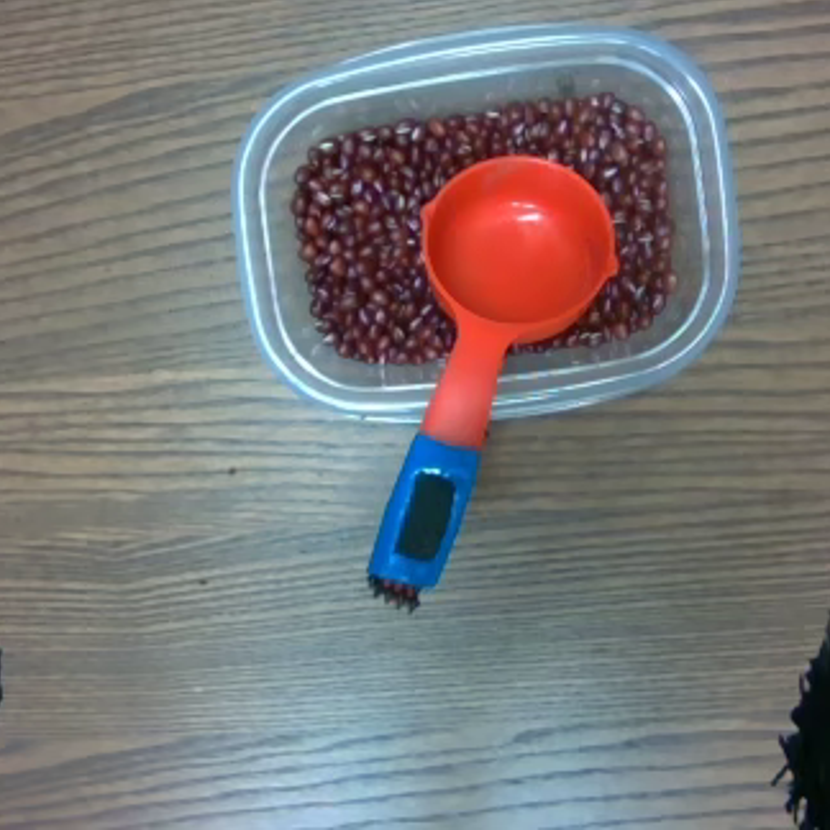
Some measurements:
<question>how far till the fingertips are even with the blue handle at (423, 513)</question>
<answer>14.2 cm</answer>
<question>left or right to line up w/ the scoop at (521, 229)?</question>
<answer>right</answer>
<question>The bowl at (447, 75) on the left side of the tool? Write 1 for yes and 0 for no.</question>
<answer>0</answer>
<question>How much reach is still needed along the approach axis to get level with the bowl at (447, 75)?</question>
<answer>21.4 cm</answer>
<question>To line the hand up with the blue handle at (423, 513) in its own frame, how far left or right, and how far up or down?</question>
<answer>right: 0.4 cm; down: 7.7 cm</answer>
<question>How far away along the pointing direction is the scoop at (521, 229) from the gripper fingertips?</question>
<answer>20.8 cm</answer>
